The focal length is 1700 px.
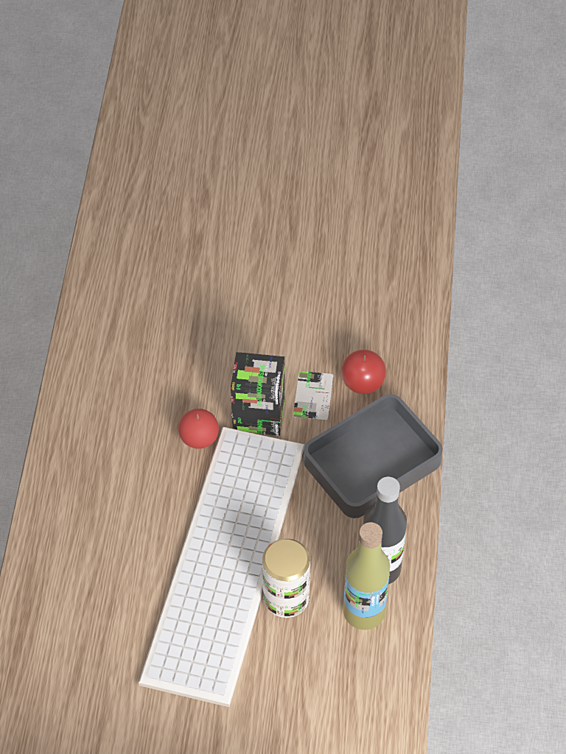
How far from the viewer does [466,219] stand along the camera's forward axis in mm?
3824

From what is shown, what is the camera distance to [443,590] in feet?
10.833

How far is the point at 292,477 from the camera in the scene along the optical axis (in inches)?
99.87

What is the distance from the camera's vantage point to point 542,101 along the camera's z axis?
13.202ft

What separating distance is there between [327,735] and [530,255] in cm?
170.3

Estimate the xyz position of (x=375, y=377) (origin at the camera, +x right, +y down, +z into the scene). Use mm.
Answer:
(141, 1, 2593)

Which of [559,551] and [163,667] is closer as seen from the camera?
[163,667]

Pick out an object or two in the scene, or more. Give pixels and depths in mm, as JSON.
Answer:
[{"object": "box", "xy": [258, 393], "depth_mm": 2504}, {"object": "bottle", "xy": [366, 580], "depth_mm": 2293}]

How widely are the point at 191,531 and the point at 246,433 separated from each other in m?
0.188

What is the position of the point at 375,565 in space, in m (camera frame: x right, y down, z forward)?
(0.124, 0.252, 2.278)

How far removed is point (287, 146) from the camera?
292.5 centimetres

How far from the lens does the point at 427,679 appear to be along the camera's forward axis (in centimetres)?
236.9

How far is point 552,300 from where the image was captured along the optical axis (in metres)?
3.695

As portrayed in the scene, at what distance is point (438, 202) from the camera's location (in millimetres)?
2853

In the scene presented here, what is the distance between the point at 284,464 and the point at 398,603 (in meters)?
0.277

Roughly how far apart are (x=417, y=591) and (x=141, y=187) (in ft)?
2.872

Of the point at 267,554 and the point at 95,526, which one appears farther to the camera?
the point at 95,526

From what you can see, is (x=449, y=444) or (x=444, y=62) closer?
(x=444, y=62)
